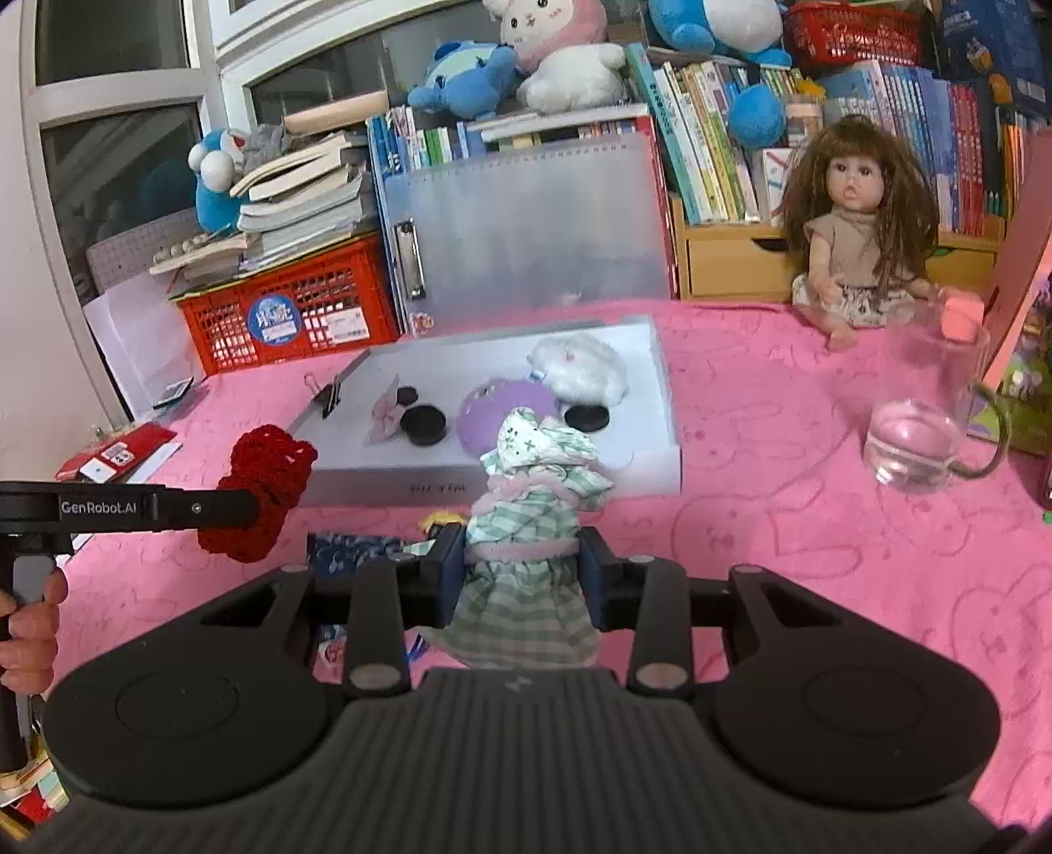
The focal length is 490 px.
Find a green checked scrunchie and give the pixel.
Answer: (536,500)
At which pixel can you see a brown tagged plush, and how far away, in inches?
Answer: No brown tagged plush in view, so I can't say.
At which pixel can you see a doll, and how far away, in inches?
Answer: (855,230), 15.6 in
